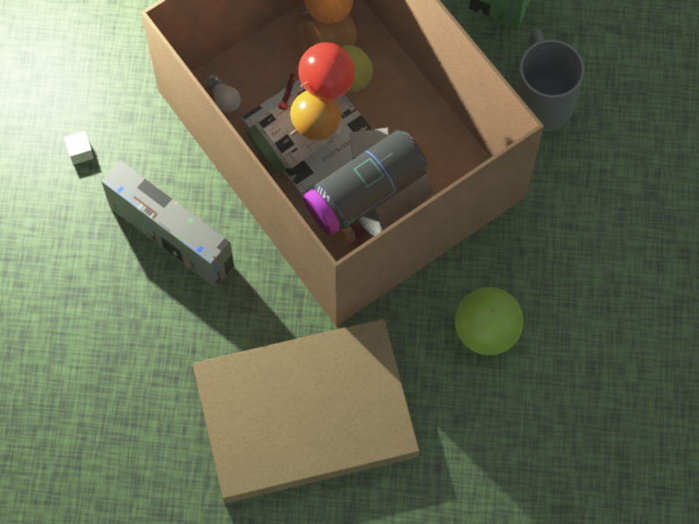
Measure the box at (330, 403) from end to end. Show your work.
Real size: about 24.2 cm
Opposite edges: (208, 433), (402, 387)
Size in pixels = sqrt((402 - 208)^2 + (433 - 387)^2) = 199 px
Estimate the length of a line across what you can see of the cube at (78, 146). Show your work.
Real size: about 3.6 cm
Opposite edges: (74, 134), (83, 161)
Size in pixels = sqrt((83 - 74)^2 + (161 - 134)^2) = 28 px
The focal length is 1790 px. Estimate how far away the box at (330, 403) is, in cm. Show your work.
Distance = focal length * real size / size in pixels = 1790 * 24.2 / 199 = 217.7 cm
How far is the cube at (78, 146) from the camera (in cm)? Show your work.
Distance = focal length * real size / size in pixels = 1790 * 3.6 / 28 = 230.1 cm
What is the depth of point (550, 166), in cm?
231.9
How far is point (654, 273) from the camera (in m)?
2.269
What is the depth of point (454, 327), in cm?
224.3
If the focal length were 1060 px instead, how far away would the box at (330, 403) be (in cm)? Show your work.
Distance = focal length * real size / size in pixels = 1060 * 24.2 / 199 = 128.9 cm
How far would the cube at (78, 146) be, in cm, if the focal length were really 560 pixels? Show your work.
Distance = focal length * real size / size in pixels = 560 * 3.6 / 28 = 72.0 cm
